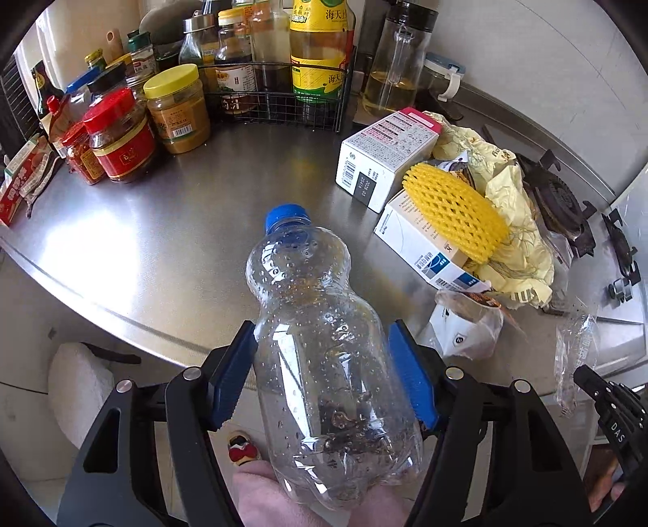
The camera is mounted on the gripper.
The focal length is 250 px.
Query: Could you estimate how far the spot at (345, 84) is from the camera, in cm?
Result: Around 23 centimeters.
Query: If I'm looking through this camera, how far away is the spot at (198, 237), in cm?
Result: Roughly 22 centimeters from the viewpoint.
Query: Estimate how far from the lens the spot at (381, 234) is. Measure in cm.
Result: Close to 23 centimeters.
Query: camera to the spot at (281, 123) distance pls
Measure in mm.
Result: Close to 304 millimeters.
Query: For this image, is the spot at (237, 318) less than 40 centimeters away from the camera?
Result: yep
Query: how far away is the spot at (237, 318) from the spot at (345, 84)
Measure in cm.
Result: About 27 centimeters.
